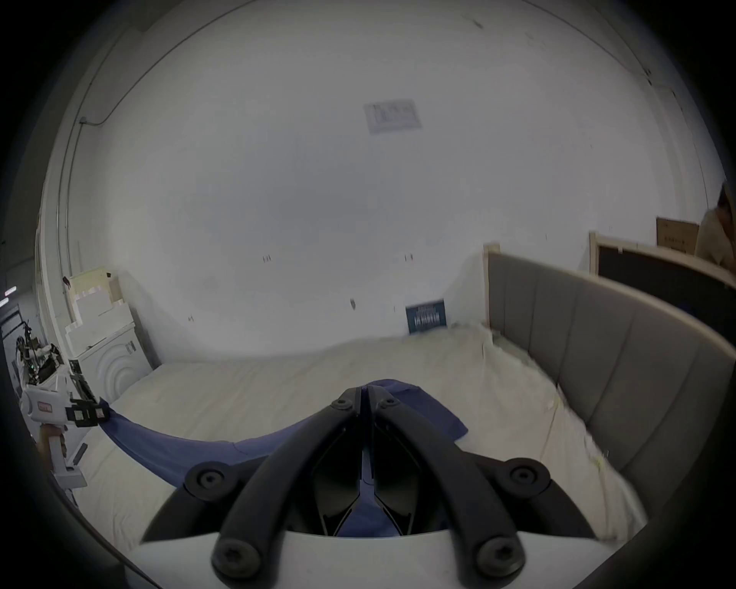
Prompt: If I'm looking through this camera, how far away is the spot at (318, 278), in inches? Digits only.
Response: 36.2

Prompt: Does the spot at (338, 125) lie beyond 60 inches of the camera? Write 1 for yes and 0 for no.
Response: 0

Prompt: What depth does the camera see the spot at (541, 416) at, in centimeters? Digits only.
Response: 33.4

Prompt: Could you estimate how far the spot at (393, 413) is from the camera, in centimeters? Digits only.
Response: 7.6

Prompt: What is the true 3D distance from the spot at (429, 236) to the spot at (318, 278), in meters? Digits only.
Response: 0.503

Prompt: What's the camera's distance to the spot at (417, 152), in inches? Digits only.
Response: 30.1

